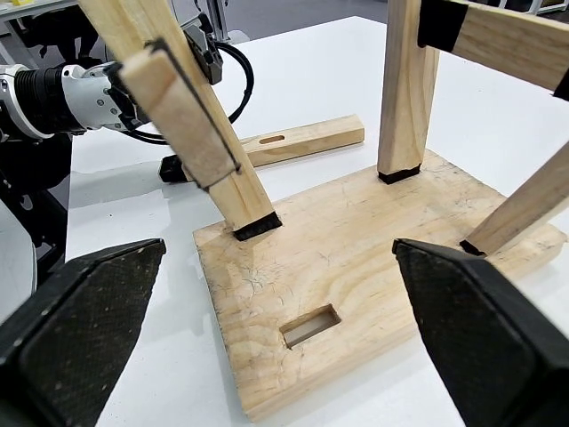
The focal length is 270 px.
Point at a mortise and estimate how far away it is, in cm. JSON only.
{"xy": [269, 140], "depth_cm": 33.6}
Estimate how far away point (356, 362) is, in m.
0.157
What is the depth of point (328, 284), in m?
0.182
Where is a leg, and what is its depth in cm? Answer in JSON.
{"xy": [410, 75], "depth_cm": 19.9}
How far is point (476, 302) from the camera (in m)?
0.063
